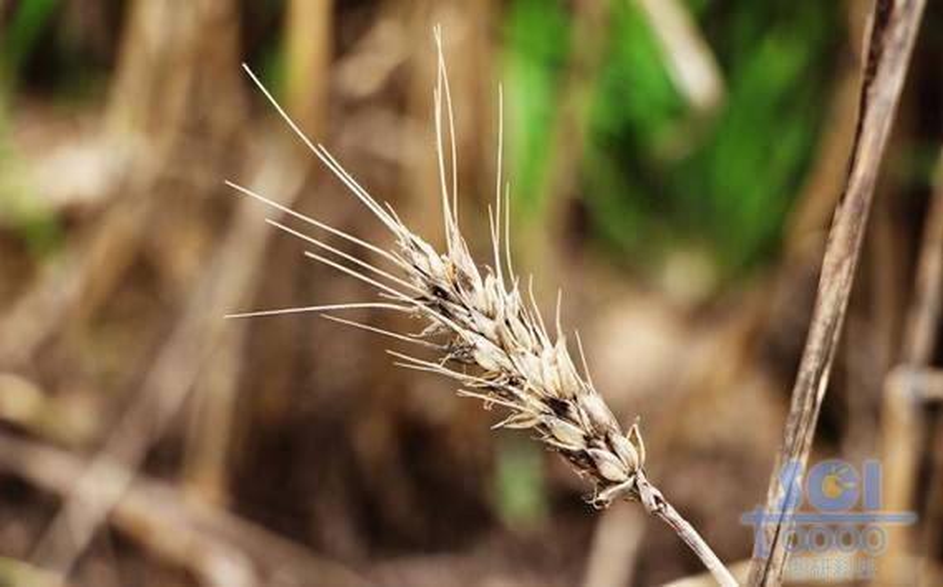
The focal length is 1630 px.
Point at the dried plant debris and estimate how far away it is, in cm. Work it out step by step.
Position in the image: (483, 324)
Edge pixels: (247, 68), (652, 506)
Size in pixels = sqrt((652 - 247)**2 + (506 - 68)**2) = 597 px
True size ~ 13.0 cm
Depth = focal length * true size / size in pixels = 1630 * 13.0 / 597 = 35.5 cm
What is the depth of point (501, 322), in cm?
35.5
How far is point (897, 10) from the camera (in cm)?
34.1
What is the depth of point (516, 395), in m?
0.35
